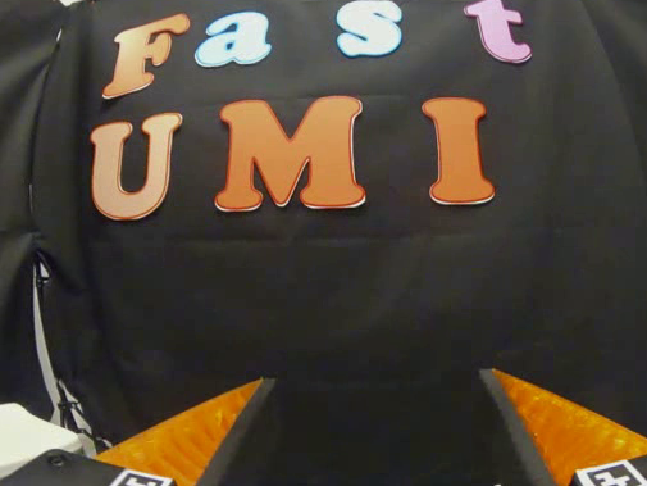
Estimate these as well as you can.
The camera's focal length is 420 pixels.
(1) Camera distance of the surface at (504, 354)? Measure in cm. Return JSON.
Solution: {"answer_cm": 99.1}
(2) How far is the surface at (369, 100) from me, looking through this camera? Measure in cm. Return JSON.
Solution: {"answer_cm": 107.2}
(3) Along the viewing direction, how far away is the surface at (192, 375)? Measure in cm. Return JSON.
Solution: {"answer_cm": 112.2}
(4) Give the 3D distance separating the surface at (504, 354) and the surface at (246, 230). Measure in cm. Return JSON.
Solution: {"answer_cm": 77.0}
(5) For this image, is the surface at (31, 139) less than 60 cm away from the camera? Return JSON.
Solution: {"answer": false}
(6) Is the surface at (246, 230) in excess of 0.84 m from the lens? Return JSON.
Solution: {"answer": true}
